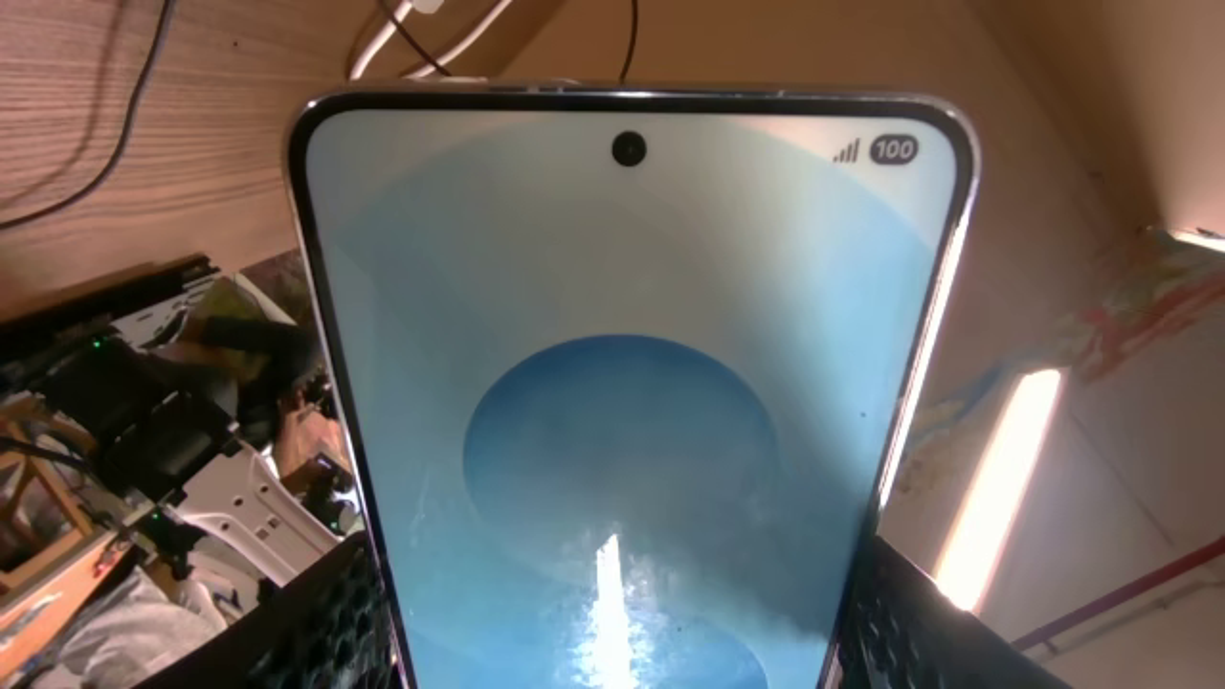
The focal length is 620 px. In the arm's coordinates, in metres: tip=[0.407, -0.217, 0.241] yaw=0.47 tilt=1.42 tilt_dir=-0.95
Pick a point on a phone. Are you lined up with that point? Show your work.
Phone: at (632, 270)
Spot straight below the gripper: (607, 565)
Offset right in the picture ≈ 0.035 m
Offset up in the picture ≈ 0.015 m
Picture right, in the arm's axes = (cos(yaw), sin(yaw)) = (cos(0.47), sin(0.47)) = (0.892, 0.453)
Picture up, in the arm's axes = (-sin(yaw), cos(yaw)) = (-0.453, 0.892)
Move = offset right × picture right + offset up × picture up = 0.035 × (0.892, 0.453) + 0.015 × (-0.453, 0.892) = (0.024, 0.029) m
New position = tip + move = (0.407, -0.217) + (0.024, 0.029) = (0.431, -0.188) m
Distance to move = √(0.024² + 0.029²) = 0.038 m
Lined up (within 0.02 m)? 0.038 ≥ 0.02, so no
